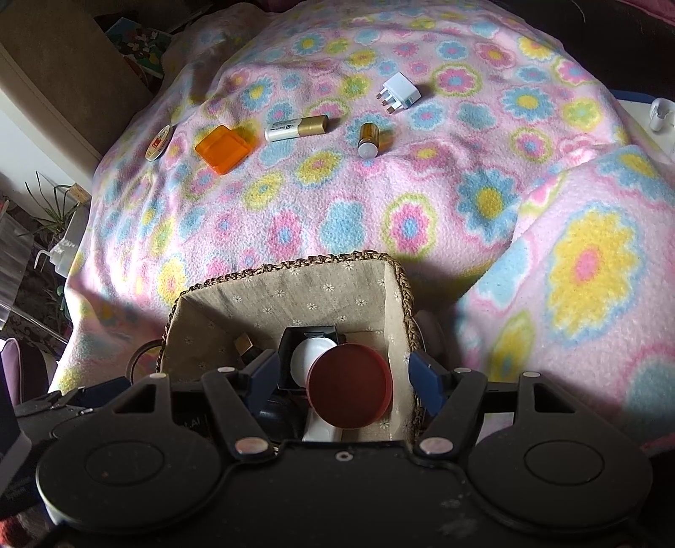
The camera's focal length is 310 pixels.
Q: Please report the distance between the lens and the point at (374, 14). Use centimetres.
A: 45.1
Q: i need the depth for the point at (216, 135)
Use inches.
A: 15.4
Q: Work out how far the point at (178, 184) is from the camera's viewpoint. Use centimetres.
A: 39.0
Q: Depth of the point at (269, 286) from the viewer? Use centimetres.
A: 26.8
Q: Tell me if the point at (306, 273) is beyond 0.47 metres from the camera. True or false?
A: False
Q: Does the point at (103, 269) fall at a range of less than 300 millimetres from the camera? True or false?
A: False
